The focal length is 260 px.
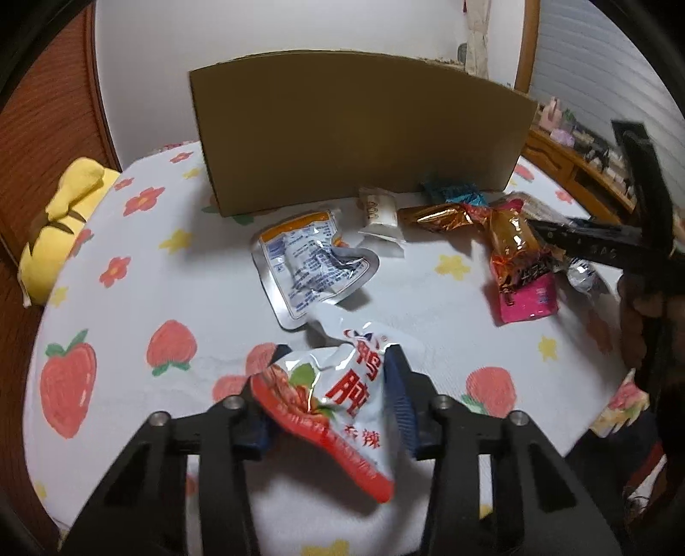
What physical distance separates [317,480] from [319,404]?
0.04m

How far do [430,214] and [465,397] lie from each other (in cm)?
13.0

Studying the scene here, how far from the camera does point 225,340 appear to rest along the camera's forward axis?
0.13 m

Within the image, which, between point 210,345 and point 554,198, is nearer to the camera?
point 210,345

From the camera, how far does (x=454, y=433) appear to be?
6.2 centimetres

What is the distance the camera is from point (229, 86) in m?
0.12

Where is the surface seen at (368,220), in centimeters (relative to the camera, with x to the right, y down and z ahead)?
(2.0, -4.5, 18.0)

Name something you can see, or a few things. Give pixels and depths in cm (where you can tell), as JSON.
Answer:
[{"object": "small white pack", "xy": [379, 214], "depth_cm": 18.2}, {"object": "yellow pillow", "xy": [64, 223]}, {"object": "tall brown cardboard box", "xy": [355, 128], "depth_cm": 16.5}, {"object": "silver pouch", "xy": [308, 265], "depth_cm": 14.8}, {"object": "pink pack", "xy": [529, 300], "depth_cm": 15.3}]

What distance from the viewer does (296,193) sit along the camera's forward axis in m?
0.20

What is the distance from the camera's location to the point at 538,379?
0.12m

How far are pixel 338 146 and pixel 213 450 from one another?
191mm

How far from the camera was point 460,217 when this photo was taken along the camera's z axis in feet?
0.58

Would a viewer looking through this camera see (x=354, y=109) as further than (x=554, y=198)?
No

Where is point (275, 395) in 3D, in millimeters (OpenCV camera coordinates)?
(-21, 37, 80)

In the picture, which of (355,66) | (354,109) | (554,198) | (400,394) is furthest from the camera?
(554,198)

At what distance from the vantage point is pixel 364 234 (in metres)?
0.19

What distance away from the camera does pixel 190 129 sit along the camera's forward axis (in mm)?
1506

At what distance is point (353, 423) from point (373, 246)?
123 mm
